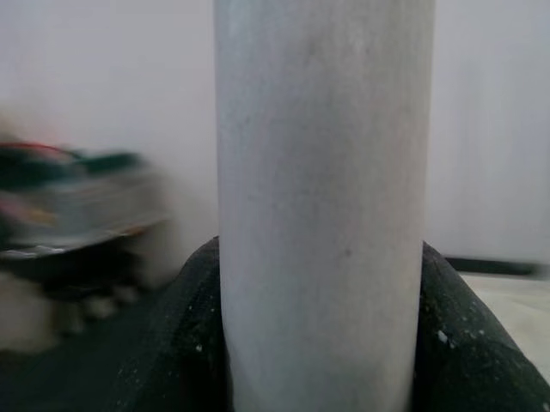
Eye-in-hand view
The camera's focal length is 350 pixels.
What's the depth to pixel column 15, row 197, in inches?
33.0
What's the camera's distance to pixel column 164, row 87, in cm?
82.7
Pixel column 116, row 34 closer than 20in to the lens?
Nope
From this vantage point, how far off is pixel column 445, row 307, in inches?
2.4
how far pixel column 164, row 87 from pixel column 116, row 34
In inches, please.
6.8
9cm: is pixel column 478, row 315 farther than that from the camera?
Nope
